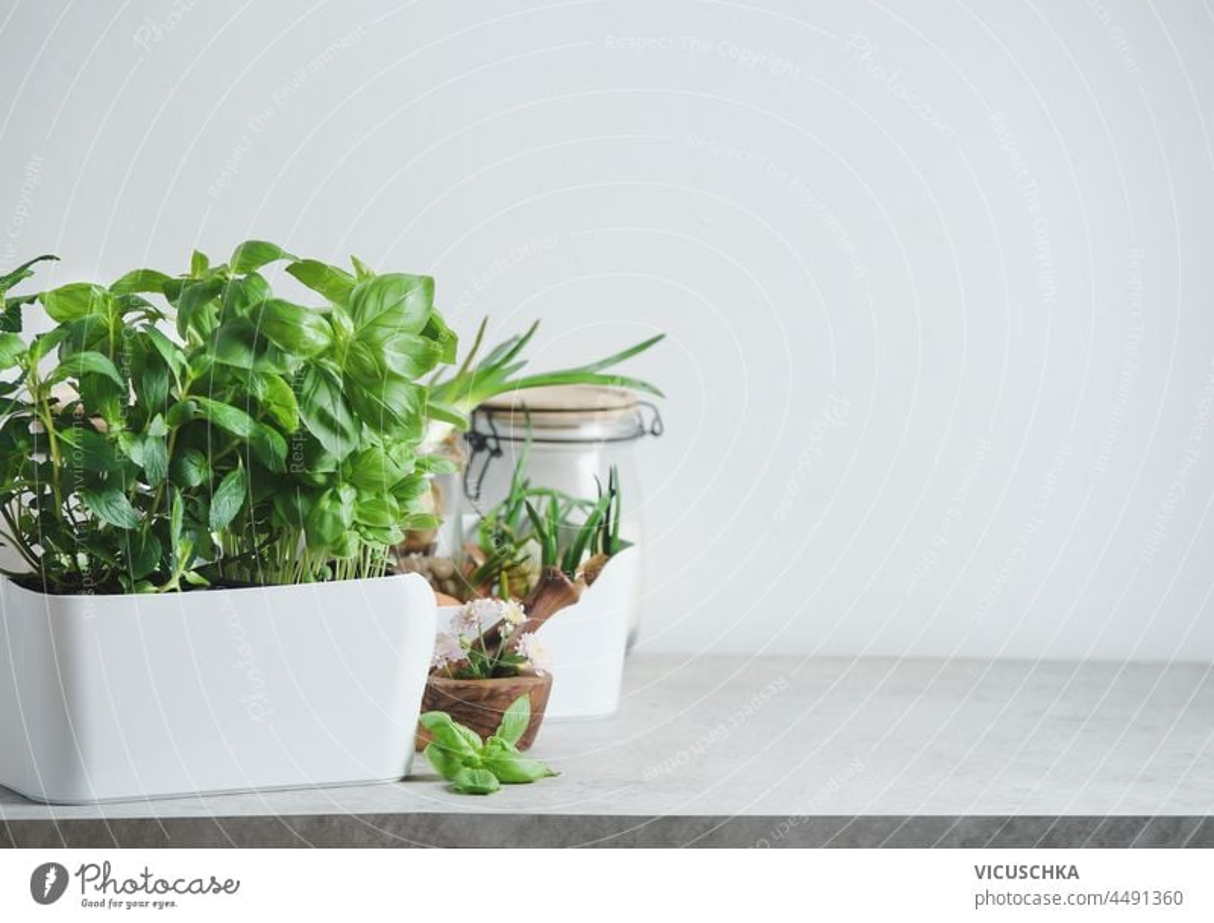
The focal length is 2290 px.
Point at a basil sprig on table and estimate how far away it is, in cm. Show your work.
Position in the image: (483, 755)
Opposite edges: (425, 749), (556, 773)
Span in the image = √((556 - 425)² + (773 - 749)²) = 133 px
Physical span ≈ 7.6 cm
Depth = focal length · physical span / span in the image = 2290 · 7.6 / 133 = 130.9 cm
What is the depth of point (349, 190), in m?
1.65
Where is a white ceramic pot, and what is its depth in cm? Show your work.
Position in the image: (589, 641)
Opposite edges: (557, 720), (629, 548)
Span in the image = √((629 - 557)² + (720 - 548)²) = 186 px
Physical span ≈ 11.9 cm
Depth = focal length · physical span / span in the image = 2290 · 11.9 / 186 = 146.5 cm
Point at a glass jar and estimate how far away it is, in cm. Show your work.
Position in the image: (560, 448)
Opposite edges: (466, 439), (633, 457)
Span in the image = √((633 - 466)² + (457 - 439)²) = 168 px
Physical span ≈ 11.5 cm
Depth = focal length · physical span / span in the image = 2290 · 11.5 / 168 = 156.8 cm
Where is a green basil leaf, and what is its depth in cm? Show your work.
Position in the image: (327, 412)
Opposite edges: (307, 366), (346, 454)
Span in the image = √((346 - 307)² + (454 - 366)²) = 96 px
Physical span ≈ 5.2 cm
Depth = focal length · physical span / span in the image = 2290 · 5.2 / 96 = 124.0 cm
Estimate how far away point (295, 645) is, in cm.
125.3
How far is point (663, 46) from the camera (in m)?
1.65
